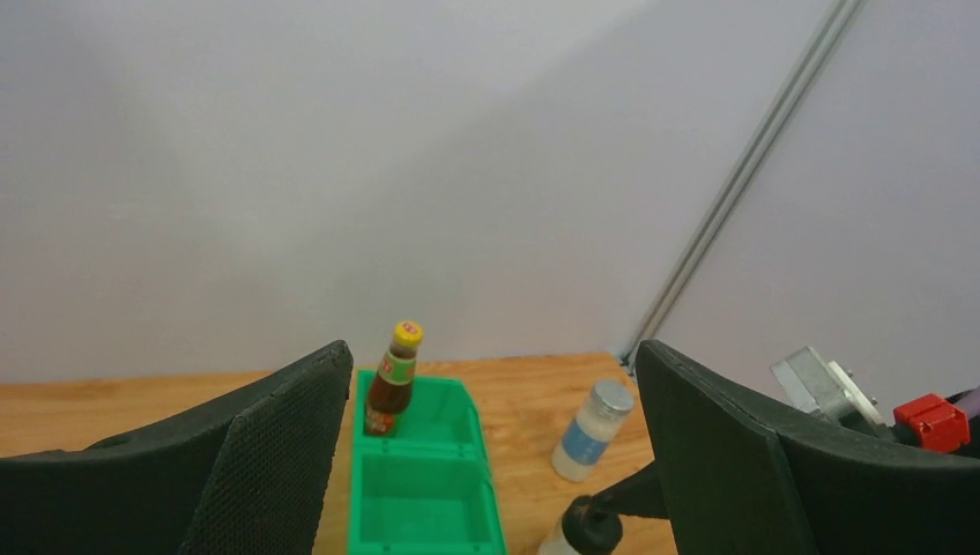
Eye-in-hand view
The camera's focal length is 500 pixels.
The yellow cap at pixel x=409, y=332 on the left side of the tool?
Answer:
yes
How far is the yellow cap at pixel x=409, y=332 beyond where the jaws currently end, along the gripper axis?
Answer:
The approach-axis offset between the TCP and the yellow cap at pixel x=409, y=332 is 22.9 centimeters.
